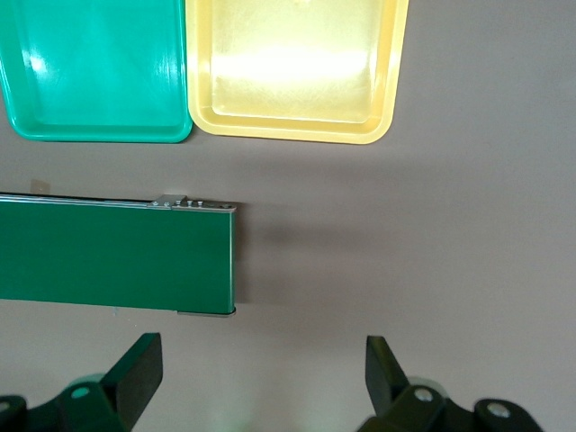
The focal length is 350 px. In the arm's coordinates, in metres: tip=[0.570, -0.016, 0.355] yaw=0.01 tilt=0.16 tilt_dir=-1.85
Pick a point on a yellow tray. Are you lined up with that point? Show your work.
Yellow tray: at (286, 69)
Spot straight below the gripper: (291, 193)
Offset right in the image ≈ -0.005 m
Offset up in the image ≈ 0.168 m
Image right, in the arm's axes = (cos(yaw), sin(yaw)) = (cos(0.01), sin(0.01)) = (1.000, 0.010)
Image up, in the arm's axes = (-sin(yaw), cos(yaw)) = (-0.010, 1.000)
Move = offset right · image right + offset up · image up = -0.005 · (1.000, 0.010) + 0.168 · (-0.010, 1.000) = (-0.007, 0.168) m
New position = tip + move = (0.570, -0.016) + (-0.007, 0.168) = (0.563, 0.152) m
Distance to move = √((-0.007)² + 0.168²) = 0.168 m
Lined up (within 0.02 m)? 0.168 ≥ 0.02, so no
